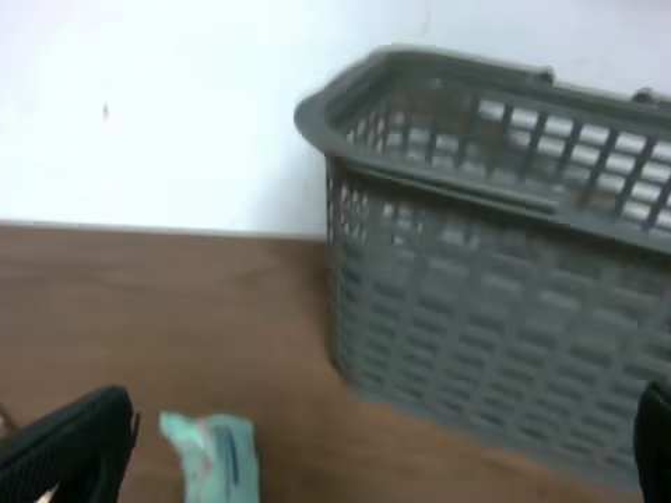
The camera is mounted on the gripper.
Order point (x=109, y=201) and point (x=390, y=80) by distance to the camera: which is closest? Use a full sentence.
Of point (x=109, y=201) and point (x=390, y=80), the lower depth value goes to point (x=390, y=80).
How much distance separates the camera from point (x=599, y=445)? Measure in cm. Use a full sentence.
In this image, the depth of point (x=599, y=445) is roughly 35.7 cm.
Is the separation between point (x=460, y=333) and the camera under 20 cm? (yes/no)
no
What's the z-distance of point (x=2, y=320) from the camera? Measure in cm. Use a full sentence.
Relative to the camera, point (x=2, y=320) sits at a depth of 48.8 cm.
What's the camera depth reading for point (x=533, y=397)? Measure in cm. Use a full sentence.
The camera's distance to point (x=533, y=397) comes out to 35.2 cm.
